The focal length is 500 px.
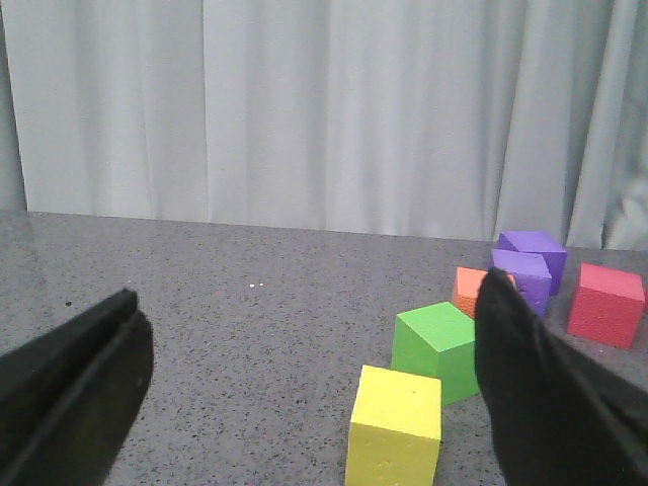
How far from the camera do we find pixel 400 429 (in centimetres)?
32.8

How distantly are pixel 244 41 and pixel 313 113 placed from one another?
0.450 feet

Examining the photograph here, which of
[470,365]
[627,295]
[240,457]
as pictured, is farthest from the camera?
[627,295]

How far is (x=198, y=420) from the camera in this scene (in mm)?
409

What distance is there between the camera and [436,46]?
0.678 m

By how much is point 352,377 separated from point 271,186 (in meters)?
0.373

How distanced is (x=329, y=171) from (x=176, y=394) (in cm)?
41.0

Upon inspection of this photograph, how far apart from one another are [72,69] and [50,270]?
0.298m

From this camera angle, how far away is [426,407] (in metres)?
0.349

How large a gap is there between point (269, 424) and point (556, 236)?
54.2 cm

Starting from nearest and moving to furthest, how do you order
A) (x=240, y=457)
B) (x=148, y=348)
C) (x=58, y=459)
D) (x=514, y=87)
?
(x=58, y=459) → (x=148, y=348) → (x=240, y=457) → (x=514, y=87)

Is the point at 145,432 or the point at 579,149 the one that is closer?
the point at 145,432

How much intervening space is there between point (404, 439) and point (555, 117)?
0.528m

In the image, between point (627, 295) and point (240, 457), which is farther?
point (627, 295)

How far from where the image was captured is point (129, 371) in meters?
0.088

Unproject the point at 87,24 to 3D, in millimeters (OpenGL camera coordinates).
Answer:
(-332, 274, -702)

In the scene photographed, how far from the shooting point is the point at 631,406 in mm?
67

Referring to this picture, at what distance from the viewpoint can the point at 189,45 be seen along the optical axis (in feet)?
2.295

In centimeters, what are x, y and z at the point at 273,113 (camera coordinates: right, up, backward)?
(-7.4, 15.5, -72.4)

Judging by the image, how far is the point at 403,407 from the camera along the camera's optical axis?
348 mm

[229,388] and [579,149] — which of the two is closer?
[229,388]

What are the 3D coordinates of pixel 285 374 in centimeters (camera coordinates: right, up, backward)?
(-3.7, -14.4, -46.5)

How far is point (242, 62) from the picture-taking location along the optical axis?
70.2cm
